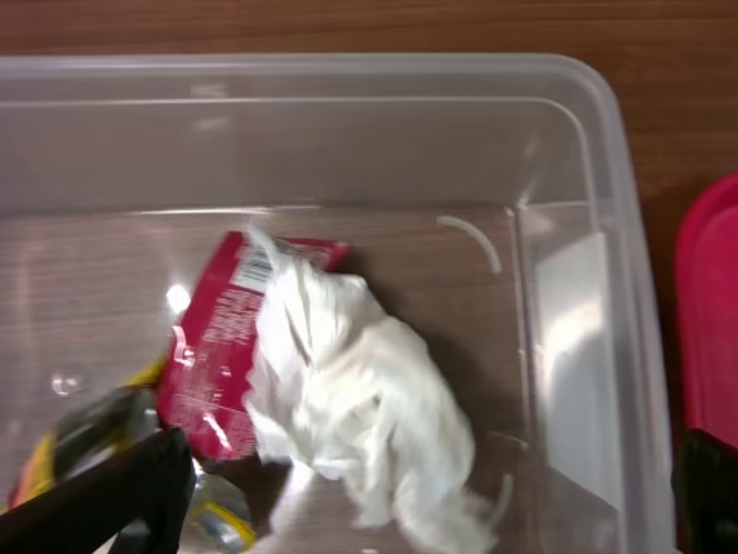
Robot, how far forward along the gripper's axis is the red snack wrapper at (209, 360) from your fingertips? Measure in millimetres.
78

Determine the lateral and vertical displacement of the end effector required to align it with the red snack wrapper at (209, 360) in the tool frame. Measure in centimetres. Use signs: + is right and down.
-8.2, 3.4

